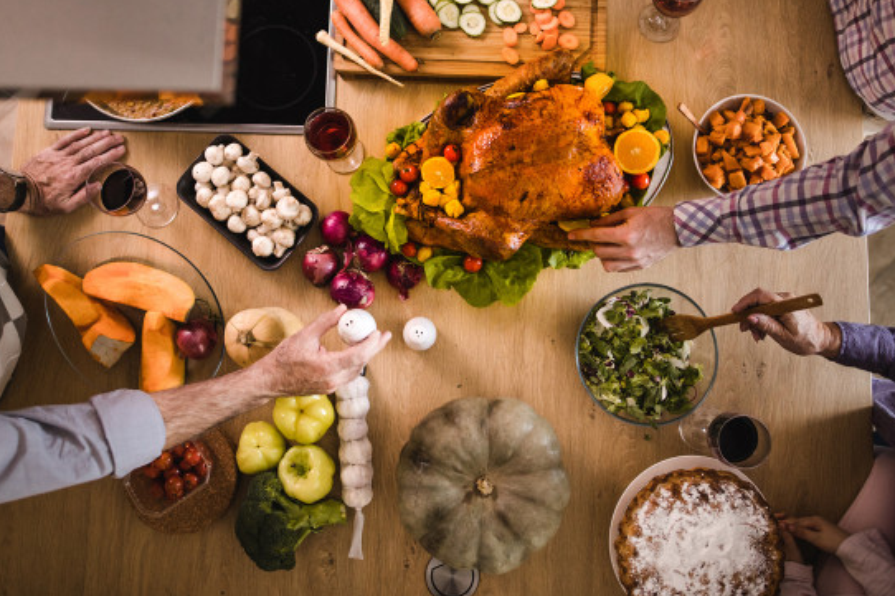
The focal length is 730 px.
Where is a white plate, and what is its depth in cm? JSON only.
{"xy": [644, 481], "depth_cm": 112.0}
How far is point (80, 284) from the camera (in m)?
1.17
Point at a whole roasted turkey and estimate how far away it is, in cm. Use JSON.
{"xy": [517, 162], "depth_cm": 114.0}
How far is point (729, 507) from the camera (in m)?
1.07
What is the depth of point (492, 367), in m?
1.21
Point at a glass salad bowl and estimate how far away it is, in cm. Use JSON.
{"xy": [643, 357], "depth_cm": 114.5}
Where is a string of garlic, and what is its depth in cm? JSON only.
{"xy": [355, 456], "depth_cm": 114.5}
